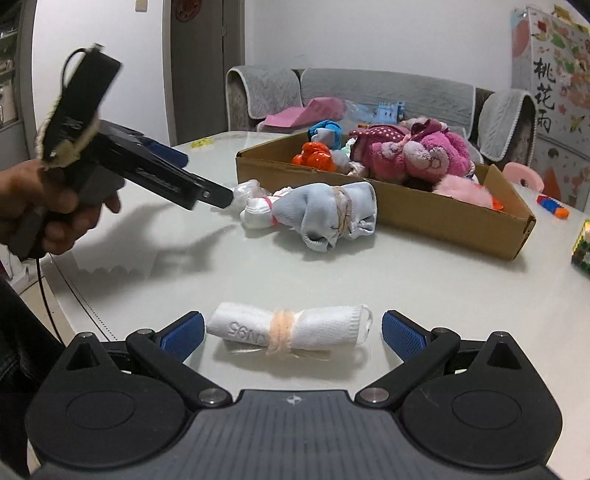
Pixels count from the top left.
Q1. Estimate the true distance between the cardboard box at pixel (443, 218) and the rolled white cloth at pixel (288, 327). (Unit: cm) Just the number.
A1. 17.3

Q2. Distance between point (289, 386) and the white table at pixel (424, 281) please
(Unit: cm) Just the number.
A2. 12.7

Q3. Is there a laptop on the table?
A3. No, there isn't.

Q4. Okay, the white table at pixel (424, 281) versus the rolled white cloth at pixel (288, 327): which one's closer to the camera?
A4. rolled white cloth

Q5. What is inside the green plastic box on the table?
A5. The box is brown cardboard rather than green plastic, and it holds plush toys and other colourful items.

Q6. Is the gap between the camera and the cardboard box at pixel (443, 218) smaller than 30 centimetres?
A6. Yes

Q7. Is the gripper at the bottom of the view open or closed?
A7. It is open.

